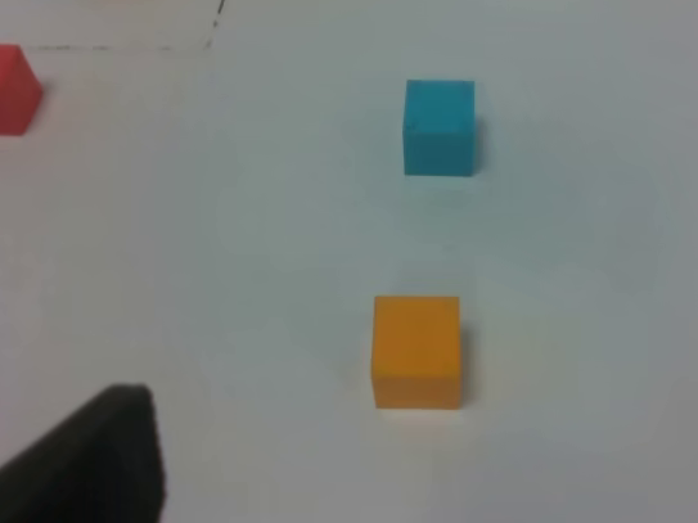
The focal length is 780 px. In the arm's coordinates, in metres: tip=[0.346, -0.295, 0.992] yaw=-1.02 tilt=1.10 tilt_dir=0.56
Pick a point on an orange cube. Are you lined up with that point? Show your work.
Orange cube: pixel (417, 329)
Where the gripper would land if lowered straight down: below the image
Error right in the image ≈ 0.008 m
Error up in the image ≈ 0.118 m
Image right, in the arm's axes = (cos(yaw), sin(yaw)) = (cos(-1.02), sin(-1.02)) = (0.523, -0.852)
Image up, in the arm's axes = (-sin(yaw), cos(yaw)) = (0.852, 0.523)
Move = error right × image right + error up × image up = 0.008 × (0.523, -0.852) + 0.118 × (0.852, 0.523) = (0.105, 0.055) m
Target = tip + move = (0.346, -0.295) + (0.105, 0.055) = (0.451, -0.240) m
Length of the move = √(0.105² + 0.055²) = 0.119 m
Lined up (within 0.02 m)? 0.119 ≥ 0.02, so no
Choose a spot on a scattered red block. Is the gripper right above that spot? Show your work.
Scattered red block: pixel (13, 85)
Where the gripper would land if lowered straight down: below the image
Error right in the image ≈ -0.200 m
Error up in the image ≈ 0.269 m
Image right, in the arm's axes = (cos(yaw), sin(yaw)) = (cos(-1.02), sin(-1.02)) = (0.523, -0.852)
Image up, in the arm's axes = (-sin(yaw), cos(yaw)) = (0.852, 0.523)
Move = error right × image right + error up × image up = -0.200 × (0.523, -0.852) + 0.269 × (0.852, 0.523) = (0.125, 0.311) m
Target = tip + move = (0.346, -0.295) + (0.125, 0.311) = (0.471, 0.016) m
Length of the move = √(0.125² + 0.311²) = 0.335 m
Lined up (within 0.02 m)? 0.335 ≥ 0.02, so no
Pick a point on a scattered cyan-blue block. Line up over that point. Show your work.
Scattered cyan-blue block: pixel (440, 111)
Where the gripper would land if lowered straight down: below the image
Error right in the image ≈ 0.024 m
Error up in the image ≈ 0.239 m
Image right, in the arm's axes = (cos(yaw), sin(yaw)) = (cos(-1.02), sin(-1.02)) = (0.523, -0.852)
Image up, in the arm's axes = (-sin(yaw), cos(yaw)) = (0.852, 0.523)
Move = error right × image right + error up × image up = 0.024 × (0.523, -0.852) + 0.239 × (0.852, 0.523) = (0.216, 0.105) m
Target = tip + move = (0.346, -0.295) + (0.216, 0.105) = (0.562, -0.190) m
Length of the move = √(0.216² + 0.105²) = 0.240 m
Lined up before the move (within 0.02 m)? 0.240 ≥ 0.02, so no
